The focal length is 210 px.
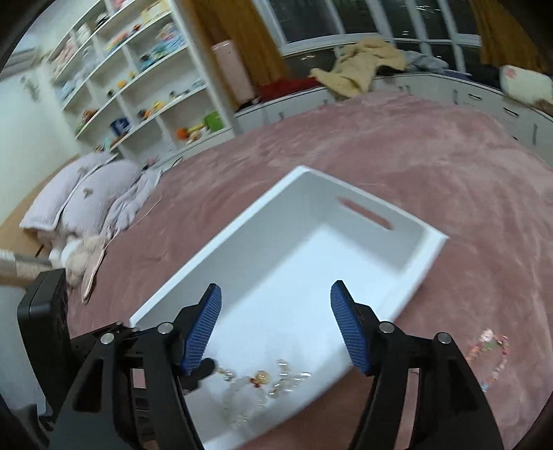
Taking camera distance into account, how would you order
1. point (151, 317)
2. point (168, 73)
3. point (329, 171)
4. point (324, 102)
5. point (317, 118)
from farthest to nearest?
1. point (324, 102)
2. point (168, 73)
3. point (317, 118)
4. point (329, 171)
5. point (151, 317)

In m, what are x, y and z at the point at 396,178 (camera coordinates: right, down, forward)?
(0.212, -0.092, 0.325)

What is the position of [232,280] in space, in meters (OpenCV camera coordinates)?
(-0.056, 0.063, 0.258)

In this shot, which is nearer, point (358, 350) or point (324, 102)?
point (358, 350)

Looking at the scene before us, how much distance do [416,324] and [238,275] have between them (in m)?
0.221

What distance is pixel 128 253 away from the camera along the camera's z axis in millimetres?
492

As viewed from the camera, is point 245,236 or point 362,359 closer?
point 362,359

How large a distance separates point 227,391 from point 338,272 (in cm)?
21.0

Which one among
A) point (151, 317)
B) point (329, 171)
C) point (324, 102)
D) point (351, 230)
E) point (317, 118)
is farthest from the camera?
point (324, 102)

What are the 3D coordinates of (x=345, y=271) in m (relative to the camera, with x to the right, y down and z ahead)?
(0.087, 0.052, 0.258)

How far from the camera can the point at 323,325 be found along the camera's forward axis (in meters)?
0.224

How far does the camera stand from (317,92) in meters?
1.286

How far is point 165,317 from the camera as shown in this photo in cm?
21.6

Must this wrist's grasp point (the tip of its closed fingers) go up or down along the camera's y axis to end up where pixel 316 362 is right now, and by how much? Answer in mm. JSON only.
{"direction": "down", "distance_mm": 107}

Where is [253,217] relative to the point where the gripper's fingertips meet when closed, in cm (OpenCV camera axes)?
(-2.7, -5.1, 10.4)

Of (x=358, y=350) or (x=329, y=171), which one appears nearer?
(x=358, y=350)

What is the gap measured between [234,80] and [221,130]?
0.594 metres

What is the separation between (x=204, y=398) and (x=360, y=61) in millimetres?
2090

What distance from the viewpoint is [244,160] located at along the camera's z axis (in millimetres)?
716

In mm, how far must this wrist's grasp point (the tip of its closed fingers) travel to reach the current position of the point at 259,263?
146

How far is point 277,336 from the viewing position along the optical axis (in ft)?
0.771

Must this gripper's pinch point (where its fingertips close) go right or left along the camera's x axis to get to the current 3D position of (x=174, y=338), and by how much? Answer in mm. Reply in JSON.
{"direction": "left", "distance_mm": 42}

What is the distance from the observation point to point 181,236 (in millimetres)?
438

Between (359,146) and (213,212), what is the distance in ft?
1.128

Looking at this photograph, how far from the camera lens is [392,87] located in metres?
1.232

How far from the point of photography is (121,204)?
2.637ft

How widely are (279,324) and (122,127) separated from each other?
1581 mm
